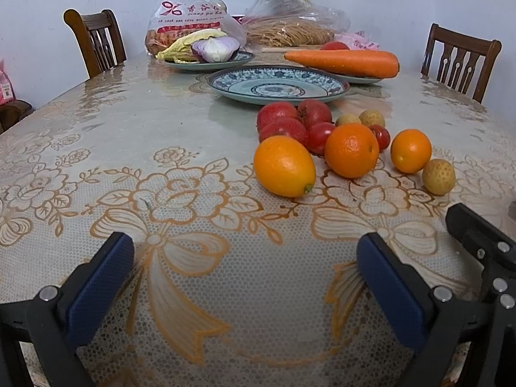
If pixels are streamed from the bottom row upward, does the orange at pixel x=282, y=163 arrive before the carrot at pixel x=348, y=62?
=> Yes
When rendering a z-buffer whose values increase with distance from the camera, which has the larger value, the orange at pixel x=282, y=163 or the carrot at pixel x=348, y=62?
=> The carrot
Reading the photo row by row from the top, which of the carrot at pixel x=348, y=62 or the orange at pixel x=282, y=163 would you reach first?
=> The carrot
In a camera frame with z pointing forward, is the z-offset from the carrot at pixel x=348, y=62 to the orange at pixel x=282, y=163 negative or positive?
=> Negative
